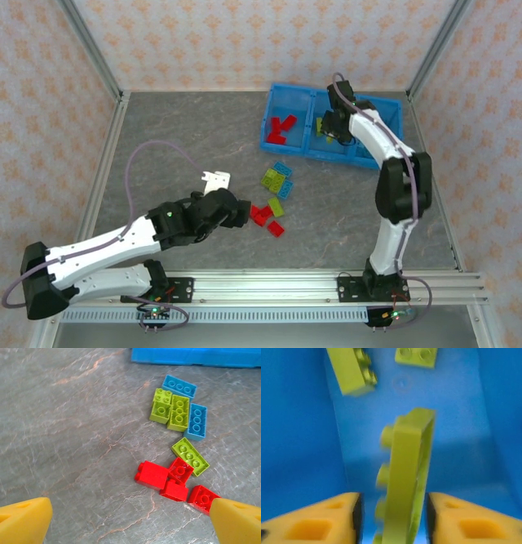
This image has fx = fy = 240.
* **pre-approach TCP alignment for the on-edge studded lime brick at x=406, y=476:** 0cm right, 2cm up.
* **estimated depth of the on-edge studded lime brick at x=406, y=476:** 8cm.
